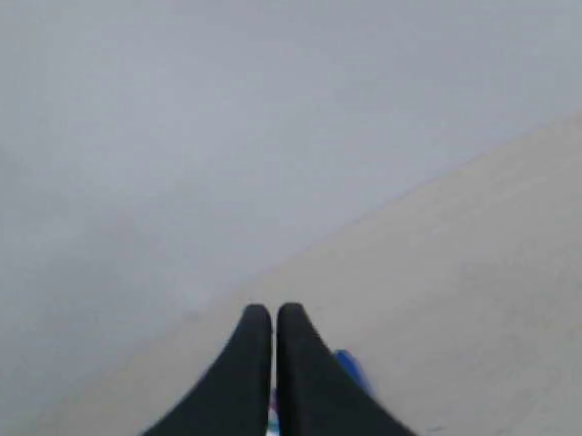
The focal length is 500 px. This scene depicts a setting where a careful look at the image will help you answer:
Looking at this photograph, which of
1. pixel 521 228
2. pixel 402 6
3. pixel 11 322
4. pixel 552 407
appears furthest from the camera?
pixel 11 322

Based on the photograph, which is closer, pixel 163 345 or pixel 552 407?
pixel 552 407

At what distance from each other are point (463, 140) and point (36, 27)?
544 millimetres

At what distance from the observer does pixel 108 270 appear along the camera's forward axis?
2.289 feet

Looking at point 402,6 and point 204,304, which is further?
point 204,304

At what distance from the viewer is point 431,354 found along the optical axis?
0.42 m

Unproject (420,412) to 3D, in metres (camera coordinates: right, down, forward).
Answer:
(0.097, 0.146, 0.384)

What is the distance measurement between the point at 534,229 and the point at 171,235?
44.4 centimetres

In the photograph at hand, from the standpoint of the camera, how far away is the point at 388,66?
62.3cm

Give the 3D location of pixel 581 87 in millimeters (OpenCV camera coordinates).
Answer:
(375, -169, 658)

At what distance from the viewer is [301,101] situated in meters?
0.63

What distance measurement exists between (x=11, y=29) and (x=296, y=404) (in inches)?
24.95

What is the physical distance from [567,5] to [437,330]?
447mm

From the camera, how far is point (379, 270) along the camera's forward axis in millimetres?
578

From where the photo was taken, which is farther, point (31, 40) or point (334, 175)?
point (334, 175)

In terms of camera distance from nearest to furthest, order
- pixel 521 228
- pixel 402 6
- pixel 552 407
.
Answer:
pixel 552 407 → pixel 521 228 → pixel 402 6

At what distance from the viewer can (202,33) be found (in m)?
0.59

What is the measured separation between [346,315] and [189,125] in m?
0.30

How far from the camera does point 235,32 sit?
590 mm

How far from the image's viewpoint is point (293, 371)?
8.7cm

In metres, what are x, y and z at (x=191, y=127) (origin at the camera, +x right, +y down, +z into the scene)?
(-0.126, -0.115, 0.630)

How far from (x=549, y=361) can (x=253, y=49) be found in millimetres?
449

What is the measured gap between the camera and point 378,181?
0.68 metres
